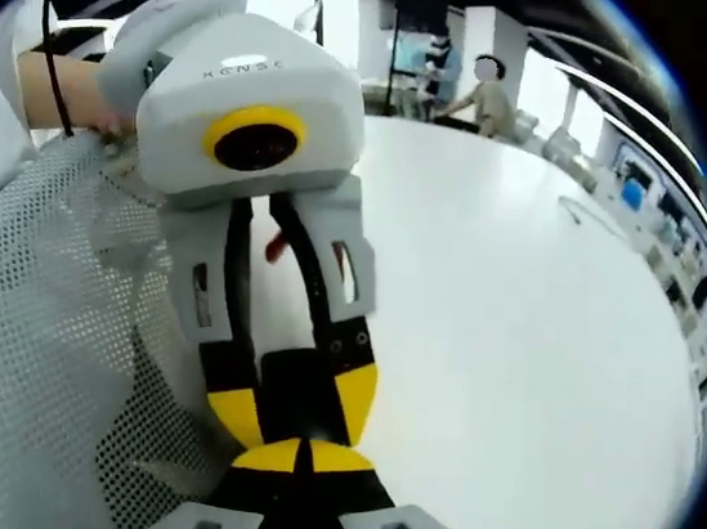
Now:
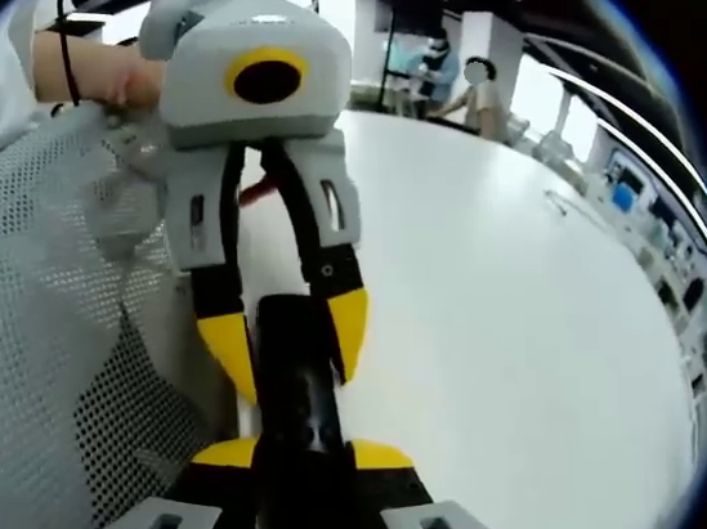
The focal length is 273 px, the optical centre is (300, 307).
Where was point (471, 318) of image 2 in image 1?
[480, 347]
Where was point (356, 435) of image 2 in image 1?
hidden
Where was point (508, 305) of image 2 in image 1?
[517, 330]
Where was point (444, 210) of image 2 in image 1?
[455, 226]
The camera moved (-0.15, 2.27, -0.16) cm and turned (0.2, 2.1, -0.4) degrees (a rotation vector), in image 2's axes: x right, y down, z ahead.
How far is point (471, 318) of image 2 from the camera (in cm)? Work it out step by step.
In image 1: (480, 347)
Lens distortion: too large to triangulate
Depth by eye ≈ 17.1 cm
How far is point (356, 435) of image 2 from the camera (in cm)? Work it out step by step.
In image 1: hidden, so can't triangulate
Depth by eye ≈ 12.5 cm
